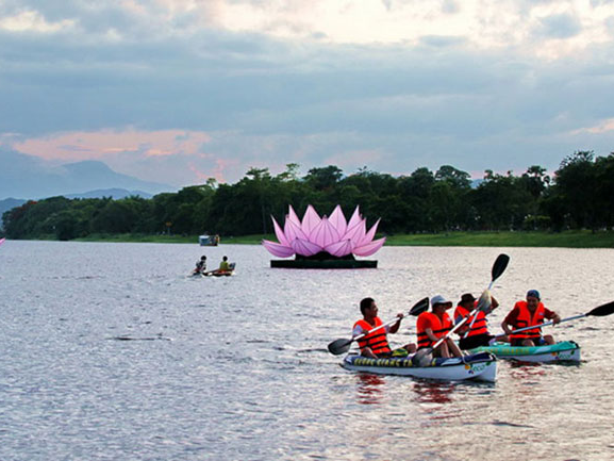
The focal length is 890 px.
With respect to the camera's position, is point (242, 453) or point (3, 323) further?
point (3, 323)

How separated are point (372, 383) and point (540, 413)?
3.57 m

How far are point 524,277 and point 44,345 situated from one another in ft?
114

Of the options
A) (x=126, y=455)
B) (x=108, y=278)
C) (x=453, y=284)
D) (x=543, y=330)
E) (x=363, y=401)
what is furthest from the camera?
(x=108, y=278)

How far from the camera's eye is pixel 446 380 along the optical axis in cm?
1629

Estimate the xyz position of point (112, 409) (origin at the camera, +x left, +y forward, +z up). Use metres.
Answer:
(3.14, 14.29, -2.89)

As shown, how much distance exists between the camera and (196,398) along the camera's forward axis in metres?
15.2

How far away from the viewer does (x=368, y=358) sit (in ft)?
56.3

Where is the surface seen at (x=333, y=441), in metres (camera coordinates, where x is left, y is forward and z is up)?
(-0.36, 12.05, -2.87)

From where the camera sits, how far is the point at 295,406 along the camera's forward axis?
14.5m

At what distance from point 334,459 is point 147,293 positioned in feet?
103

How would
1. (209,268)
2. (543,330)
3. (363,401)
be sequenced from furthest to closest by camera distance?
(209,268)
(543,330)
(363,401)

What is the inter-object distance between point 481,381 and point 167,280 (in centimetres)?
3721

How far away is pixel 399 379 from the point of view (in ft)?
54.5

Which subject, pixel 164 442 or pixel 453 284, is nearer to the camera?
pixel 164 442

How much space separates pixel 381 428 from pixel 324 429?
32.6 inches

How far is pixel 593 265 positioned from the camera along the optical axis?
6262cm

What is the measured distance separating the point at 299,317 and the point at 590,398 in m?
15.1

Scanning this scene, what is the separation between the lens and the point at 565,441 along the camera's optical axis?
12.0 m

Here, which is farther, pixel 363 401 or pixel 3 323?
pixel 3 323

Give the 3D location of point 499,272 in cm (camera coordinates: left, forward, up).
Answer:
(-467, 2146, -101)

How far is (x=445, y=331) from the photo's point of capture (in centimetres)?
1645

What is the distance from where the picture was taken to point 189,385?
647 inches
